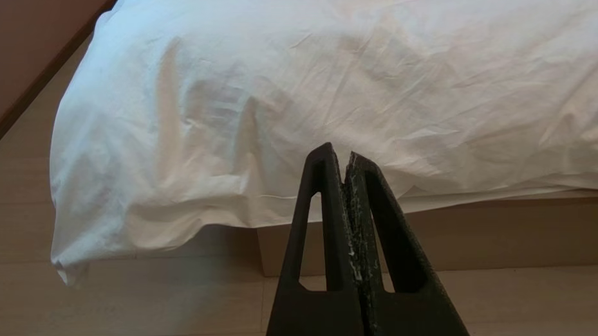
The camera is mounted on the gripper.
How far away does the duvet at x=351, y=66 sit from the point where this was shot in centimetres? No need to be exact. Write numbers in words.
Fifty centimetres
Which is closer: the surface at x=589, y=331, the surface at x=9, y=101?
The surface at x=589, y=331
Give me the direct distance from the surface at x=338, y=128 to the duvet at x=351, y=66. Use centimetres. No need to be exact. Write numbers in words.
Eight centimetres
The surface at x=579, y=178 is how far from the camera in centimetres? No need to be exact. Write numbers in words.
Sixty centimetres
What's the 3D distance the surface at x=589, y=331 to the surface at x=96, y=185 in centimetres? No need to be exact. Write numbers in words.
Ninety-five centimetres
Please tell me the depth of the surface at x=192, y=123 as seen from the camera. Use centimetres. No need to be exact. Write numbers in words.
Fifty-four centimetres
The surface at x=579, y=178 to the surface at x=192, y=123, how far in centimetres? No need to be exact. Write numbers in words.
Fifty-six centimetres
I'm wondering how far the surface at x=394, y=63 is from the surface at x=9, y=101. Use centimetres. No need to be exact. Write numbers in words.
One hundred forty centimetres
